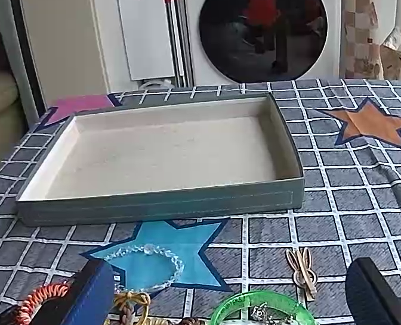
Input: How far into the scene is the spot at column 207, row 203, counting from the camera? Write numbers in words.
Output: thirty-four centimetres
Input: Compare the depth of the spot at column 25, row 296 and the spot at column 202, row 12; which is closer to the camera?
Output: the spot at column 25, row 296
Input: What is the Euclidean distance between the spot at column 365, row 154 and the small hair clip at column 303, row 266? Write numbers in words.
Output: nineteen centimetres
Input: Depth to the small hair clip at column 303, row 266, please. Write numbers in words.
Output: twenty-eight centimetres
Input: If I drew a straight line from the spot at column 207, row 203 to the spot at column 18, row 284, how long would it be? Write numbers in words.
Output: nineteen centimetres
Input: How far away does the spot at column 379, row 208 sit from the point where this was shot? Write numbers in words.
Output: thirty-two centimetres
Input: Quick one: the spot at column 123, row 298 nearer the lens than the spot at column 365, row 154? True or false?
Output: true
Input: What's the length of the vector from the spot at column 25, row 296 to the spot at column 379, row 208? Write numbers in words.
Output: thirty-four centimetres
